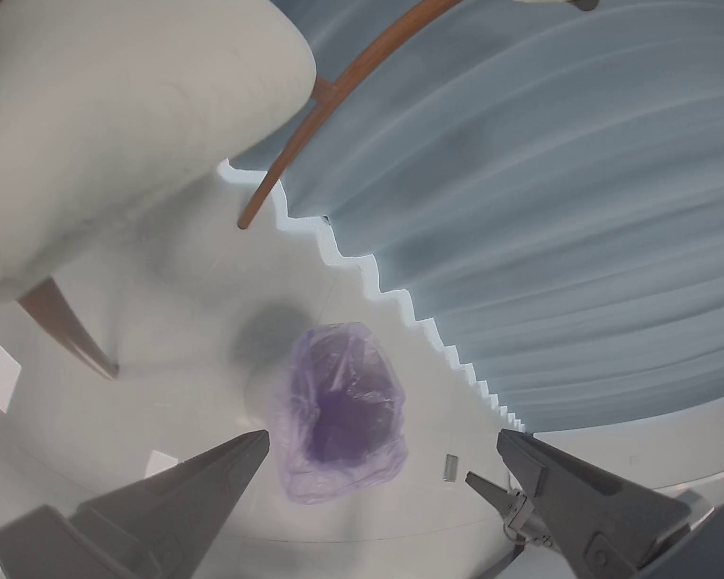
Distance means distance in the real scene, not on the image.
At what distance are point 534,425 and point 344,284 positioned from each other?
190.0 centimetres

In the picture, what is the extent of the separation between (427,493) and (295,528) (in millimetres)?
525

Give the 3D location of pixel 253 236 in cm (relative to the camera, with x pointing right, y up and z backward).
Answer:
(-27.5, 13.9, -59.7)

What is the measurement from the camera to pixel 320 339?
410 mm

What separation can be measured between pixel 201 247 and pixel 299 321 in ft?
0.96

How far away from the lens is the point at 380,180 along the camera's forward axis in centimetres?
58.9

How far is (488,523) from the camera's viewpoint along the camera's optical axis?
85.4 centimetres

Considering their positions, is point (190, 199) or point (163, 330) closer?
point (163, 330)

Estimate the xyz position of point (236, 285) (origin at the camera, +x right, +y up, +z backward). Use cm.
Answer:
(-28.5, 1.2, -52.8)

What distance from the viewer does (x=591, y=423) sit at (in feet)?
3.90

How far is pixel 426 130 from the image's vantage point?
0.46 meters

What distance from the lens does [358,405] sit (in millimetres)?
423

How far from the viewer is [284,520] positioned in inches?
15.75

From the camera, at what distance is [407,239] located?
0.80 metres

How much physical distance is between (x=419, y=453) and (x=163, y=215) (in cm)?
102.7

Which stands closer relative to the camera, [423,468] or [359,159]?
[359,159]

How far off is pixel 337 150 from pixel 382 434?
2.054ft

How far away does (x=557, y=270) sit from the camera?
1.986 ft

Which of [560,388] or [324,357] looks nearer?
[324,357]

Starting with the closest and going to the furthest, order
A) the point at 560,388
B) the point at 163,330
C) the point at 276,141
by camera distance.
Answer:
the point at 163,330, the point at 276,141, the point at 560,388

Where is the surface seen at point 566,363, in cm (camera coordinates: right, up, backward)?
(88.2, -29.9, -82.0)

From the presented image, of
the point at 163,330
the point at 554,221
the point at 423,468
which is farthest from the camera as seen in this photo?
the point at 423,468

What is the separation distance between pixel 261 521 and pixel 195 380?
34.1cm
